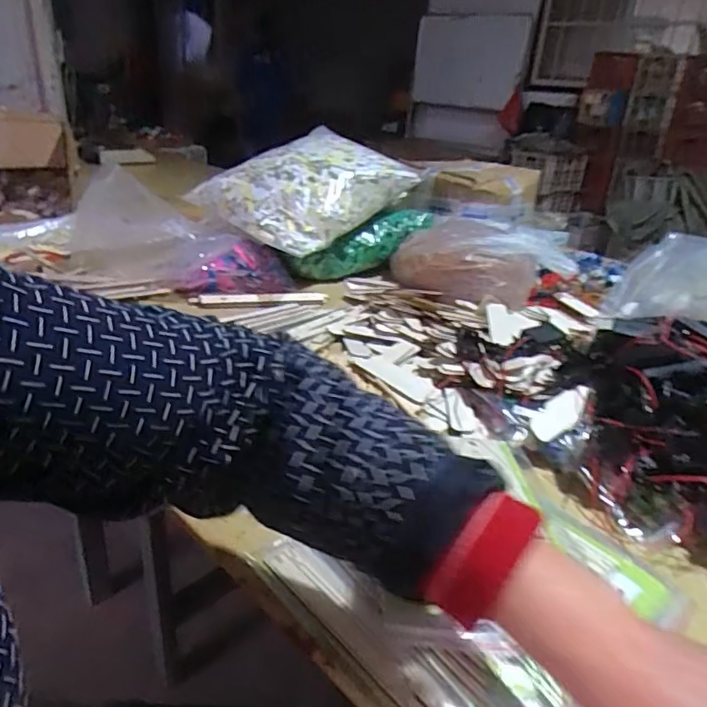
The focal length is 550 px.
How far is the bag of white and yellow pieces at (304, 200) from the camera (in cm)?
101.7
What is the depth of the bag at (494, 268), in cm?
102.7
